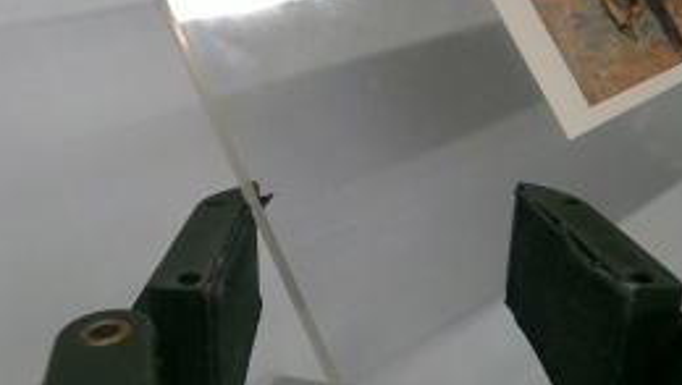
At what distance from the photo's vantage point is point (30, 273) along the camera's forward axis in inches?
5.92

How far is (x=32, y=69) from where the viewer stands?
19.6 cm

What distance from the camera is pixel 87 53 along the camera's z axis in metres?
0.208

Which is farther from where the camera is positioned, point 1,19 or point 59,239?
point 1,19

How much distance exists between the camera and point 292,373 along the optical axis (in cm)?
14.9

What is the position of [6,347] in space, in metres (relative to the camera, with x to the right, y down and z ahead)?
(-0.083, 0.038, 0.137)

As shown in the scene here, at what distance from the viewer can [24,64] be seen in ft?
0.646

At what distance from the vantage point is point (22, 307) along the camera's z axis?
14.4cm

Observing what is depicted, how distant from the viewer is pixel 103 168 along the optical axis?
0.583 ft

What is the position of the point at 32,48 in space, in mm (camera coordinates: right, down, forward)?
(-112, -52, 203)

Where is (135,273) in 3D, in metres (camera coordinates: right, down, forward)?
(-0.058, 0.023, 0.158)

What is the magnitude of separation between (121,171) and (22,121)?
38 mm

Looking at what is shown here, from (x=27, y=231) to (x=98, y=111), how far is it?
52 mm

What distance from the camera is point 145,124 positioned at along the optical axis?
0.193 meters

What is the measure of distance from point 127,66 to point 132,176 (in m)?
0.053

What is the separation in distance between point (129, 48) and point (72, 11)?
3.0 centimetres

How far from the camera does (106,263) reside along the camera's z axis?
158 mm

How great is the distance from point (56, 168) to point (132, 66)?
54 mm

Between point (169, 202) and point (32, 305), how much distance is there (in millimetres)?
48

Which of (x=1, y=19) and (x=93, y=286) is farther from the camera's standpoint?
(x=1, y=19)
